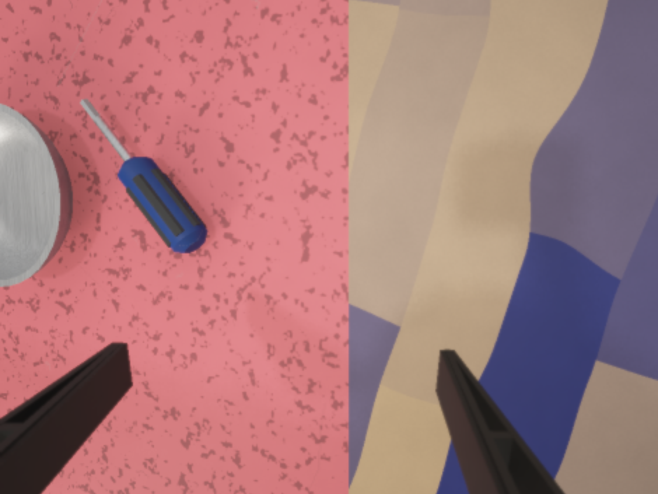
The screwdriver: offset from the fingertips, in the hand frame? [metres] left: 0.058 metres / up: 0.036 metres / forward: 0.060 metres
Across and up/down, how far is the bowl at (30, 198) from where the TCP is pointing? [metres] left: 0.133 metres / up: 0.030 metres
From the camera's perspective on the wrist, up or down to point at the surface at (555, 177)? up
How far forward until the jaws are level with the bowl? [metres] 0.092 metres
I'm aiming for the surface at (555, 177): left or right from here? right
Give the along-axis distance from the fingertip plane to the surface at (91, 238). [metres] 0.085 metres
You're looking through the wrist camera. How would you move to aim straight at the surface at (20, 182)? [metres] left: 0.138 metres / up: 0.037 metres
